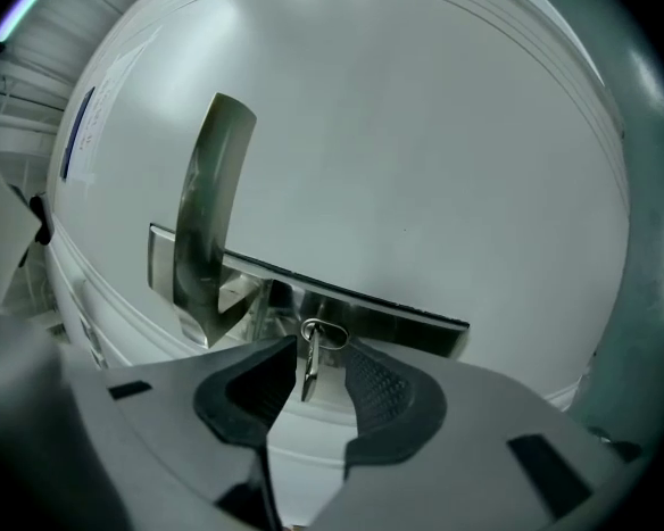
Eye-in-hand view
- What's the as-the-crow-flies distance from the point at (x=418, y=217) to the steel plate @ (x=348, y=307) (centimeters)?
- 7.9 centimetres
- Along the viewing direction, how far away is the steel plate @ (x=348, y=307) (centimeters)?
- 11.5 centimetres
- depth from camera for the point at (x=326, y=150)
In centimeters, please.
- 10.4 centimetres
- What's the z-distance of the point at (x=305, y=131) from the camera (centimeters)?
- 10.1 centimetres
- From this vantage point, how far off is the point at (x=382, y=137) (centimeters)?
- 10.0 centimetres
